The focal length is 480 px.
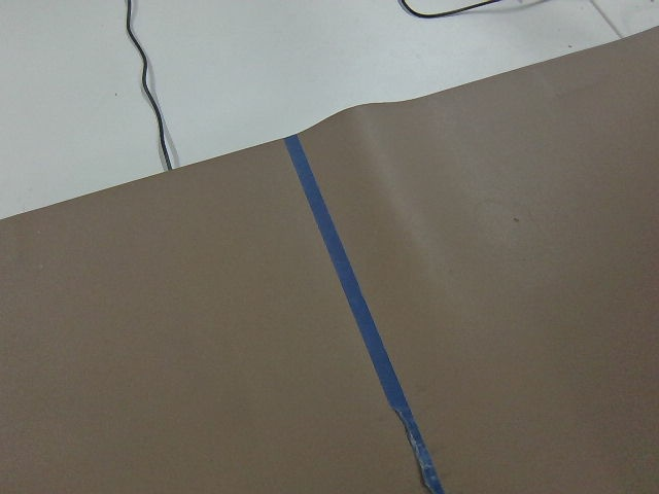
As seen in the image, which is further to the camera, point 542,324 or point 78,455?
point 542,324

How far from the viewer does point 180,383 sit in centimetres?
27.9

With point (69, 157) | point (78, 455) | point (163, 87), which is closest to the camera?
point (78, 455)

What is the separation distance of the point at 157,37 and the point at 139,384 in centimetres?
40.3

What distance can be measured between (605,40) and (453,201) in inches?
14.22

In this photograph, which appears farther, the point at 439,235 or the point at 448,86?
the point at 448,86

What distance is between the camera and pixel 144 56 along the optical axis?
0.511 meters

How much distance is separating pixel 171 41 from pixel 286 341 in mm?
393

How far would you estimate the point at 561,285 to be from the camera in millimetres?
302

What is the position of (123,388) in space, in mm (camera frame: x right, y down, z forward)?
(-120, 81, 278)

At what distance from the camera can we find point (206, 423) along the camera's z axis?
270 mm

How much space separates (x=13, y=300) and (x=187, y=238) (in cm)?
11.2

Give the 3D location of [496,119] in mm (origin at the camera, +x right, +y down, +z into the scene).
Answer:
(124, -96, 355)

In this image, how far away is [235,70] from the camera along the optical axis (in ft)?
1.655

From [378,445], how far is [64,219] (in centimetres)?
24.8

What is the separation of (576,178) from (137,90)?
41.8cm

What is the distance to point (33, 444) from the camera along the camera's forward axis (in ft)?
0.872

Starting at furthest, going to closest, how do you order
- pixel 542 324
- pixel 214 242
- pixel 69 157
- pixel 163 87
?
pixel 163 87 > pixel 69 157 > pixel 214 242 > pixel 542 324

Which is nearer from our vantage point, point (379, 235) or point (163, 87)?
point (379, 235)

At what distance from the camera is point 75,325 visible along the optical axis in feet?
0.959

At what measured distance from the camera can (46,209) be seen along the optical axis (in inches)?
12.74

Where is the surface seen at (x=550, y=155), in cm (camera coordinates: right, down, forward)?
(15.7, -6.7, 34.2)

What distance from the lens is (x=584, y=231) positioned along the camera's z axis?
318 mm
